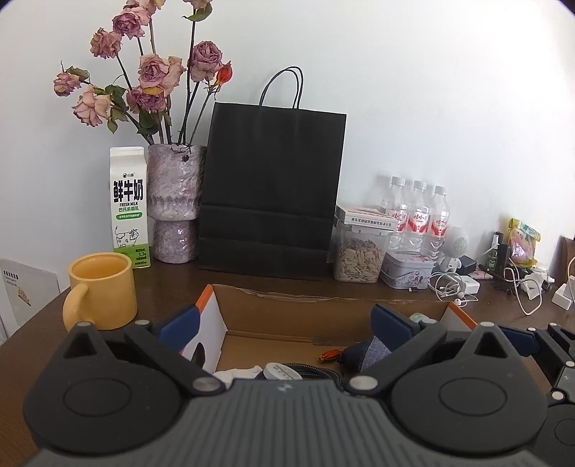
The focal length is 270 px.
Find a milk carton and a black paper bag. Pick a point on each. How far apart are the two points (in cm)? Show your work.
Milk carton: pixel (128, 206), depth ≈ 42.5 cm
Black paper bag: pixel (272, 194), depth ≈ 48.7 cm
Difference in the image plane ≈ 26.2 cm
Depth difference = 48.7 − 42.5 = 6.2 cm
Total distance = √(difference in the image plane² + depth difference²) = √(26.2² + 6.2²) = 26.9 cm
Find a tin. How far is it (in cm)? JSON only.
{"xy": [408, 269], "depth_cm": 51.0}
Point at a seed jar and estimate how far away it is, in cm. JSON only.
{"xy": [359, 255], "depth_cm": 51.4}
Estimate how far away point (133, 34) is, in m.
0.28
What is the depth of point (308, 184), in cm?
48.1
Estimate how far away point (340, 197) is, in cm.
60.5
